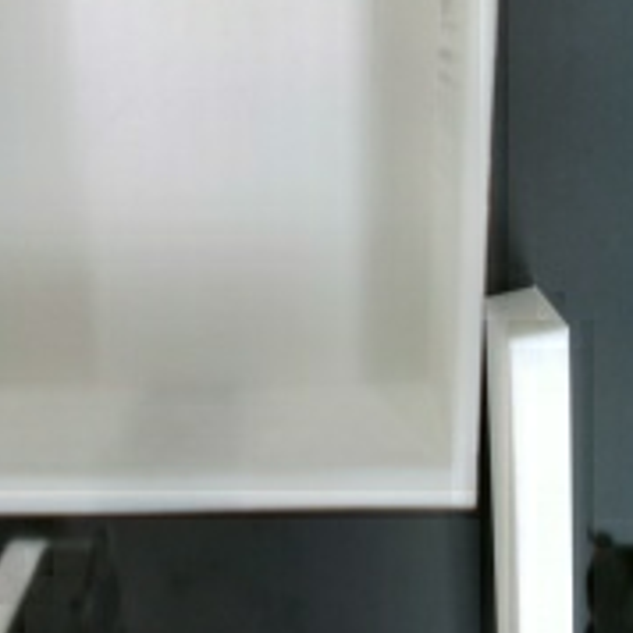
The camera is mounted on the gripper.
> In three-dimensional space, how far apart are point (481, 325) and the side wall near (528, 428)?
Best guess: 0.034 meters.
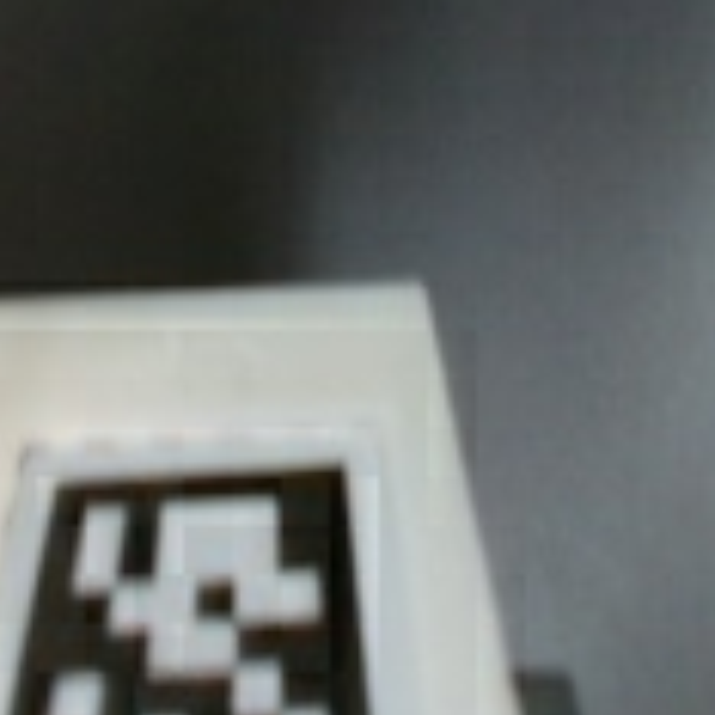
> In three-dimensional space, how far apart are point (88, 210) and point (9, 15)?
Best guess: 0.014 meters.
